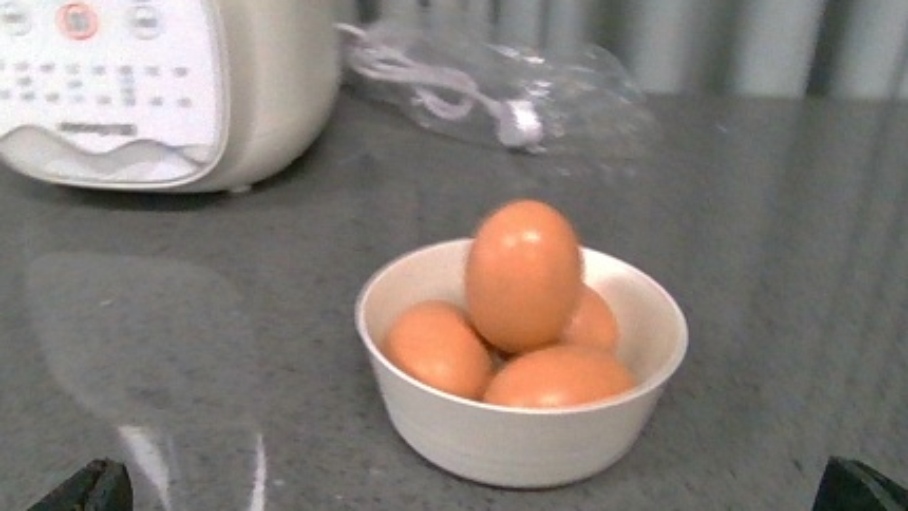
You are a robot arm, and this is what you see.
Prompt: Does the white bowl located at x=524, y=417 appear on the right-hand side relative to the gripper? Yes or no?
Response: Yes.

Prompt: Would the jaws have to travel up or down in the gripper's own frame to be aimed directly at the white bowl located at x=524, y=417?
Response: Down.

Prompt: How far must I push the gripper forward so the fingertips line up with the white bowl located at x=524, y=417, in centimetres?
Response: 13.4 cm.

